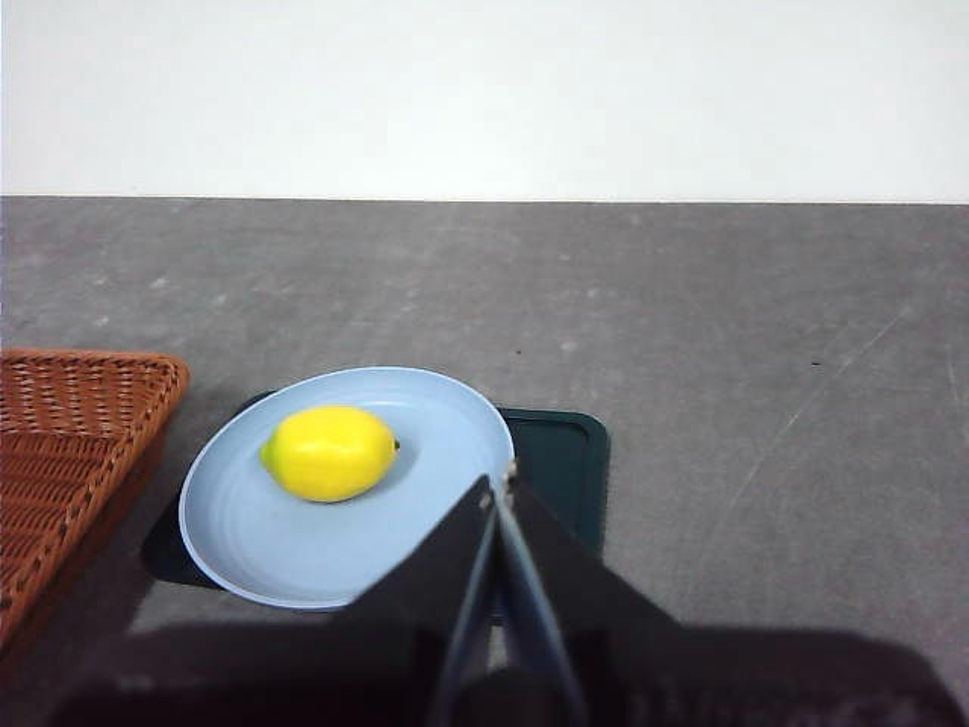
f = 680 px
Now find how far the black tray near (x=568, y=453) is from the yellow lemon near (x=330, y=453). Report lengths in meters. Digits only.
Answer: 0.156
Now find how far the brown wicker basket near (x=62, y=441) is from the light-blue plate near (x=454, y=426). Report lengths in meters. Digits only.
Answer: 0.272
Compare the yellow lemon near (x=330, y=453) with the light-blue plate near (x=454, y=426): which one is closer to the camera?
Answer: yellow lemon
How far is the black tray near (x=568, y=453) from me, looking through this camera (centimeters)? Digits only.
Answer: 45.3
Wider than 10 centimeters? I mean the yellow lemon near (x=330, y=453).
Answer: No
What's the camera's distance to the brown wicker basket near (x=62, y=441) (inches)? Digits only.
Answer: 18.6
